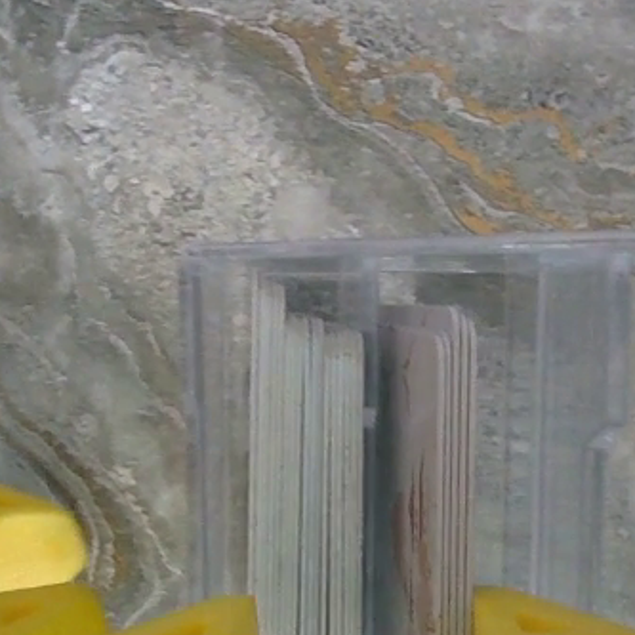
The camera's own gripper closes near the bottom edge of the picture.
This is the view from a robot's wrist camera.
Input: How far past the fingertips, in the pointing direction, is the stacked credit cards? Tell me briefly.
Output: 1.1 centimetres in the pointing direction.
Input: For alignment with the stacked credit cards, what lateral step should the arm take? Tell me briefly.
Output: From here, 0.6 centimetres left.
